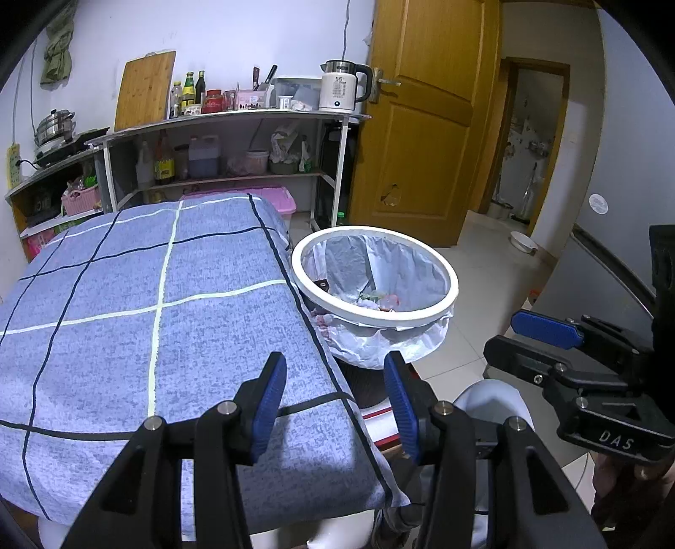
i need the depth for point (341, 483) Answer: 14.1 cm
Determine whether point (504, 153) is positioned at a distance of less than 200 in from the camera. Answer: yes
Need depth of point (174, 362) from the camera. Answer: 19.6 cm
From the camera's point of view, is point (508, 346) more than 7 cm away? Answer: yes
